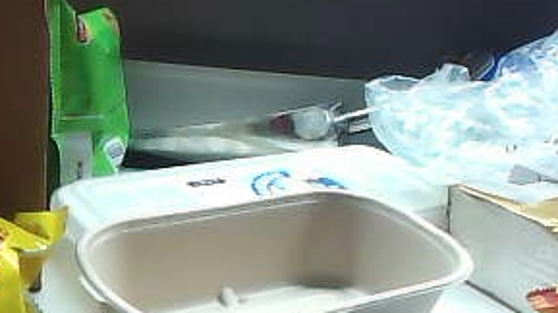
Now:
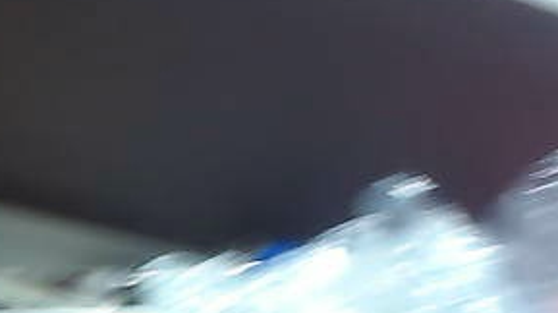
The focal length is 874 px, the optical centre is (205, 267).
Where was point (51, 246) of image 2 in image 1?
[259, 97]
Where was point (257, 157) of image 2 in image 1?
out of view
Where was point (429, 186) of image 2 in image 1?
out of view
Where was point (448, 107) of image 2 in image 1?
out of view
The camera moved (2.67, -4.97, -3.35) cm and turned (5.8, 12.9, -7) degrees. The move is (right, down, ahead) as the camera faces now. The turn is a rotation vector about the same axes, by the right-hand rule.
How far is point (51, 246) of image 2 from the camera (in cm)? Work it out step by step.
In image 1: (259, 97)
Lens distortion: small
Corrected for the turn = (259, 97) rotated by (-5.8, -12.9, 7) degrees = (77, 182)
Disparity in y = 182 - 246 = -64 px
Pixels from centre = 182 - 267 = -85 px
Depth = (focal length * move down - pixels from centre * move ahead) / disparity = (874 * (-4.97) - (-85) * (-3.35)) / (-64) = (-4343.78 - 284.75) / (-64) = -4628.53 / (-64) = 72.3 cm
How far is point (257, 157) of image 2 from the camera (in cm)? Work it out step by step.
In image 1: out of view, so can't triangulate
Estimated depth ~ 76.0 cm
